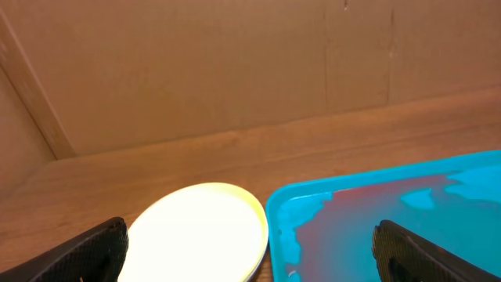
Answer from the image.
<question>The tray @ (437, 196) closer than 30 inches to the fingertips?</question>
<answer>Yes.</answer>
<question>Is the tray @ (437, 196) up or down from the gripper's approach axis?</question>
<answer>Down.</answer>
